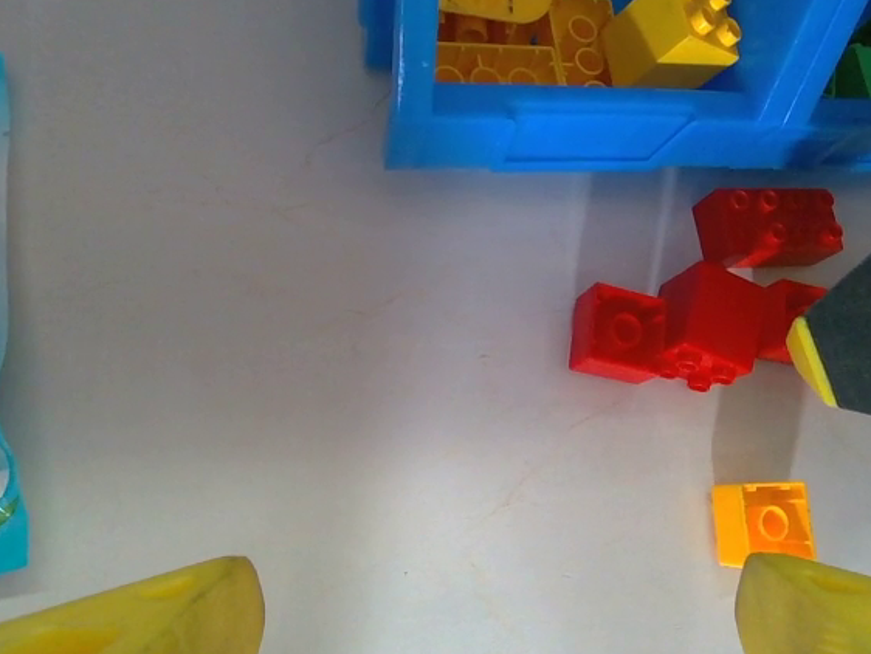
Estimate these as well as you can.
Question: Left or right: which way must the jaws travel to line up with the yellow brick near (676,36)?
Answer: right

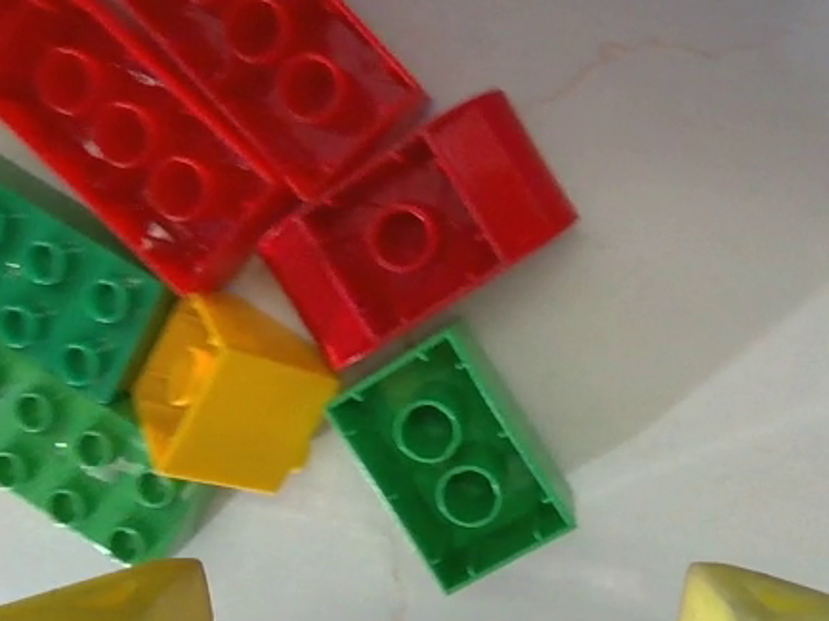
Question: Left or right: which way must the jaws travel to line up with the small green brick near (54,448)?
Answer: left

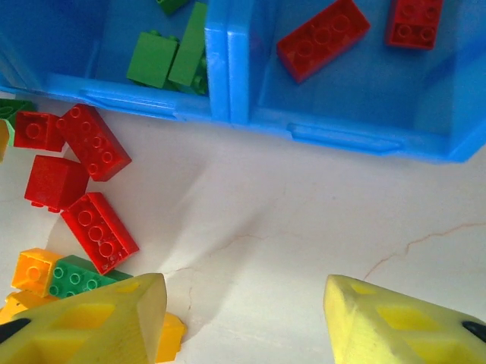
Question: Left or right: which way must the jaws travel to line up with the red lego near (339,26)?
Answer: right

